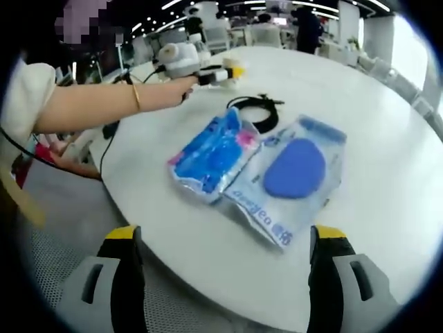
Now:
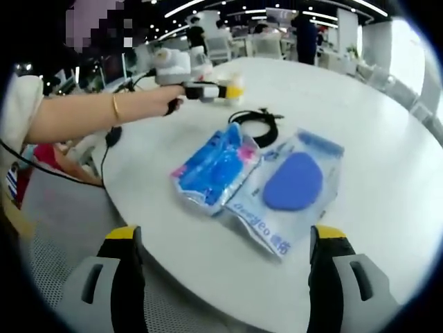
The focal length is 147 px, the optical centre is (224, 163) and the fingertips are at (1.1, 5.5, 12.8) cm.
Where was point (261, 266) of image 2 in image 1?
[262, 257]
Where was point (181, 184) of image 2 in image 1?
[177, 172]
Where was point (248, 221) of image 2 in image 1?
[248, 209]
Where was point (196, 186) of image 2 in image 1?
[193, 173]
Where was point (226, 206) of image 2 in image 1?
[225, 193]
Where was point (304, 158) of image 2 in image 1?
[306, 144]
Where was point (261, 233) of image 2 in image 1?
[262, 222]
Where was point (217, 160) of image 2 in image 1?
[215, 146]
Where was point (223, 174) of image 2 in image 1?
[222, 160]
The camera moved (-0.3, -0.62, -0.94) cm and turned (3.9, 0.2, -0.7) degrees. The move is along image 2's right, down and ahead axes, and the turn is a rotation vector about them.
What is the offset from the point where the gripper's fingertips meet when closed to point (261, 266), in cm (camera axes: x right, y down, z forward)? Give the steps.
Match in image 1: (262, 257)
Lens distortion: too large to triangulate
Depth ~ 13.8 cm
Right of the camera ~ 4.4 cm
Down from the camera ~ 12.0 cm
Offset = (right, down, depth) - fingertips = (4.4, 12.0, 13.8) - (1.1, 5.5, 12.8) = (3.3, 6.5, 1.0) cm
Between the fingers? no
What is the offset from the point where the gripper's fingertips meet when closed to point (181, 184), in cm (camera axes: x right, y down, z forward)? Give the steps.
Match in image 1: (177, 172)
Lens distortion: small
Corrected for the turn = (177, 172) rotated by (-3.9, -0.2, 0.7) degrees = (176, 182)
Shift in x = 176 - 181 = -5 px, too small to triangulate
Depth ~ 18.8 cm
Right of the camera ~ -5.7 cm
Down from the camera ~ 2.8 cm
Offset = (right, down, depth) - fingertips = (-5.7, 2.8, 18.8) - (1.1, 5.5, 12.8) = (-6.8, -2.7, 6.0) cm
Between the fingers? no
